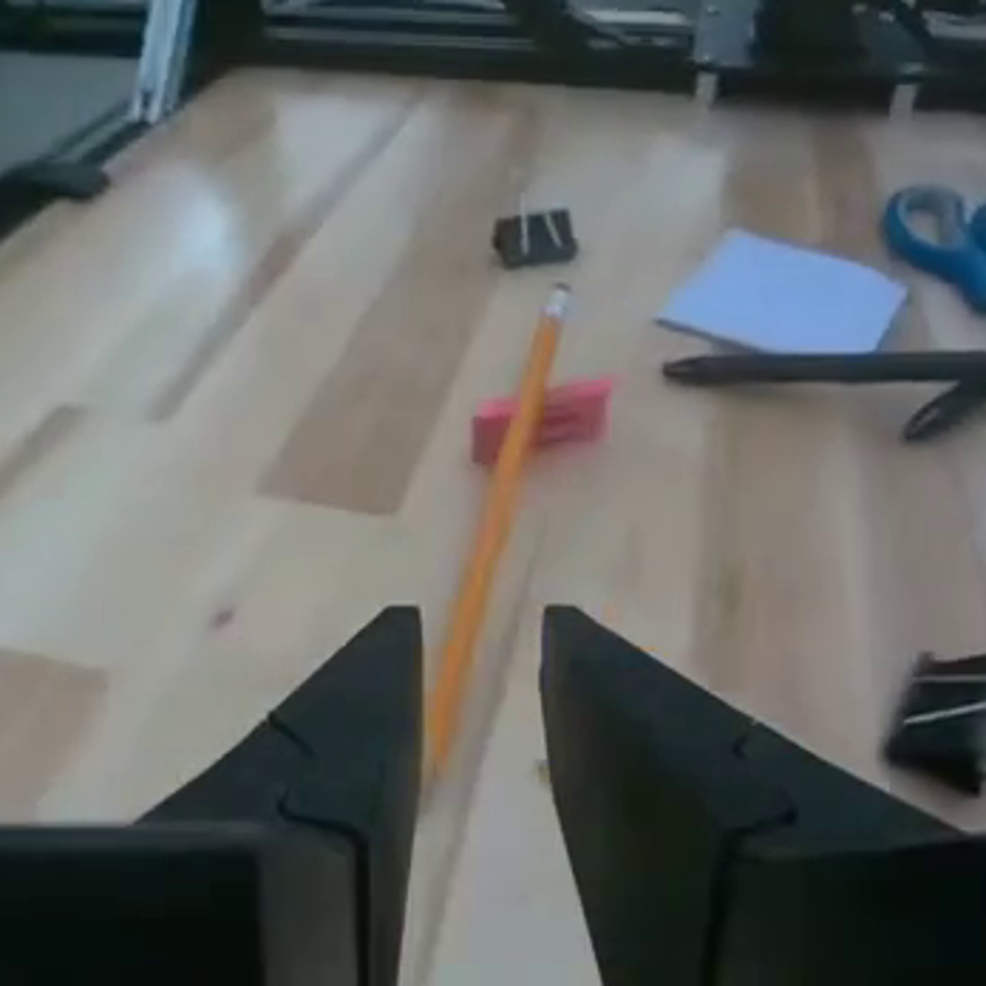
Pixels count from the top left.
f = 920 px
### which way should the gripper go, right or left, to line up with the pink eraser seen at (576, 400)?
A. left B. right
B

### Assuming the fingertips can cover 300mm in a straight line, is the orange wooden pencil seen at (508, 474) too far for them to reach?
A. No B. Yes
A

